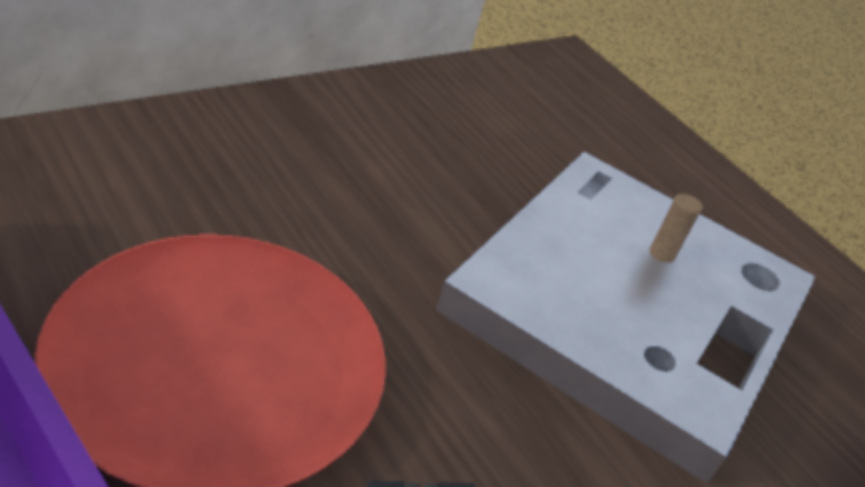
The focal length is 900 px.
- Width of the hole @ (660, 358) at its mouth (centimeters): 1.5 centimeters
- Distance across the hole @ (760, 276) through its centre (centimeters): 2.1 centimeters
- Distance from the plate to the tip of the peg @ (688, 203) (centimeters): 3.4 centimeters
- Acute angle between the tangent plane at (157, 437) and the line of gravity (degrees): 90°
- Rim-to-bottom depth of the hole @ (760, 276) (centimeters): 1.1 centimeters
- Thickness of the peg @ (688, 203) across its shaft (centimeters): 1.4 centimeters
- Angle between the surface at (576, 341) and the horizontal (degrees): 0°
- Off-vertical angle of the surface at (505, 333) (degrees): 1°
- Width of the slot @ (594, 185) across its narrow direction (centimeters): 0.9 centimeters
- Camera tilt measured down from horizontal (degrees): 40°
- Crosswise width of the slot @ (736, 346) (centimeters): 2.3 centimeters
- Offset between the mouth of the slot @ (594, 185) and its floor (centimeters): 0.7 centimeters
